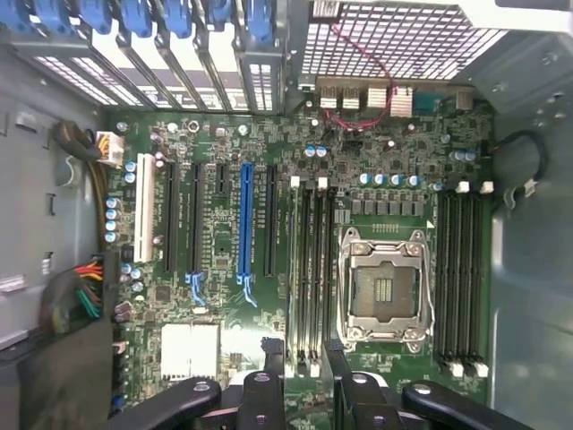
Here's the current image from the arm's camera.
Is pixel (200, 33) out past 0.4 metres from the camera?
no

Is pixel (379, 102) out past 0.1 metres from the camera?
yes

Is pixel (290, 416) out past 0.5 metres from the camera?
no

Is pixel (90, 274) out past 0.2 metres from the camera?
yes

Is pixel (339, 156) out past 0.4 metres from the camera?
no

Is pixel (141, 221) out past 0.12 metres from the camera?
yes

